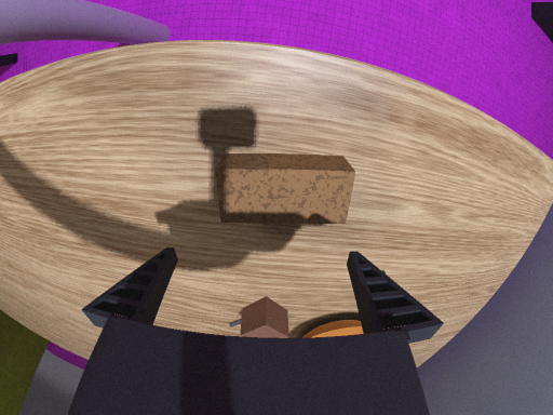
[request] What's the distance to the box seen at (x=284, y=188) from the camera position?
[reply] About 18 cm.
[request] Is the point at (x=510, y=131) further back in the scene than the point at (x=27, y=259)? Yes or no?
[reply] No.
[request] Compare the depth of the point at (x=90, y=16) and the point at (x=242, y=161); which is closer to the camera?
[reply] The point at (x=242, y=161).
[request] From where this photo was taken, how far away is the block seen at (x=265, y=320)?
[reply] About 28 cm.
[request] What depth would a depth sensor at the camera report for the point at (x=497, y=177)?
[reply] About 22 cm.
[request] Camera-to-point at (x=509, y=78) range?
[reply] About 63 cm.
